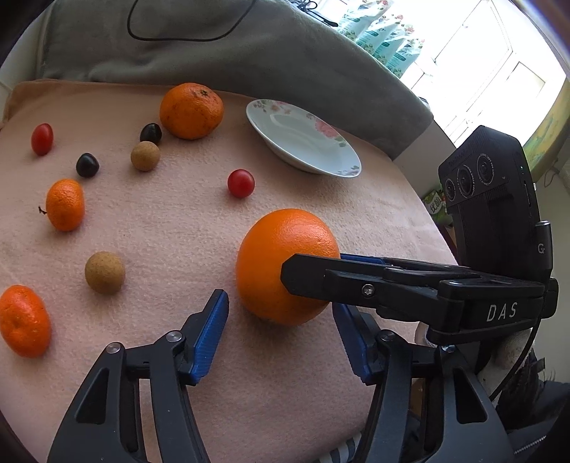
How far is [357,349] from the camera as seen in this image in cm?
7.5

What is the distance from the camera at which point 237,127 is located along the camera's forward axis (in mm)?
257

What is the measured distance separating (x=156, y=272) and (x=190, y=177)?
0.095m

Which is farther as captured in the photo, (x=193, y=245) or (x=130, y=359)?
(x=193, y=245)

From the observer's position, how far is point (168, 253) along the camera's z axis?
0.132 metres

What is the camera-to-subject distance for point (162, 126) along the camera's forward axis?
198mm

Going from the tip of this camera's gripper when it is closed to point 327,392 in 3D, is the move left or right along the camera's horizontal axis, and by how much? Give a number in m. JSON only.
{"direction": "right", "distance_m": 0.032}

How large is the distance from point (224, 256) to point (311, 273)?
7.9cm

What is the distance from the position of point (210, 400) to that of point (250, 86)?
373 millimetres

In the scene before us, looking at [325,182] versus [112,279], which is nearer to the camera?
[112,279]

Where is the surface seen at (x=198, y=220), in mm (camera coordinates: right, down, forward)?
(-63, -12, 159)

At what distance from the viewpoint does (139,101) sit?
0.669ft

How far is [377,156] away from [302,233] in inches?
16.86

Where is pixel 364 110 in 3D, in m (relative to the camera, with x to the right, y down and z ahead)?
(0.171, -0.259, 0.371)

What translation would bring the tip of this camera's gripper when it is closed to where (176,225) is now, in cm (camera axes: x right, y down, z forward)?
(-7.6, -4.3, 1.6)

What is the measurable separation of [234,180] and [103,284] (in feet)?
0.425

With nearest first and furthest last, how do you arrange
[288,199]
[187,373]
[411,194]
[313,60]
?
[187,373]
[288,199]
[313,60]
[411,194]

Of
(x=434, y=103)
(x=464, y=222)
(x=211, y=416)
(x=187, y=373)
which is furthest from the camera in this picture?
(x=434, y=103)

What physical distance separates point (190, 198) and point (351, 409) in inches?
8.15

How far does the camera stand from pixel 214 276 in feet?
0.453

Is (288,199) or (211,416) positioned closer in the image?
(211,416)

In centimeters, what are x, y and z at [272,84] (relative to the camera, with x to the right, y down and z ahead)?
(-1.4, -24.0, 28.4)

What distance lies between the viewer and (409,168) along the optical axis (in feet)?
1.914

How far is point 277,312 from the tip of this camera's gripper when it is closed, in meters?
0.025

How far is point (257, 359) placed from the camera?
11.7 centimetres

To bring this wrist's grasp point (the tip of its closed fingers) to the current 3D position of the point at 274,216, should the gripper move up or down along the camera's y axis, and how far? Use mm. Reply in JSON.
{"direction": "up", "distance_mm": 46}

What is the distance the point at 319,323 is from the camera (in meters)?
0.151
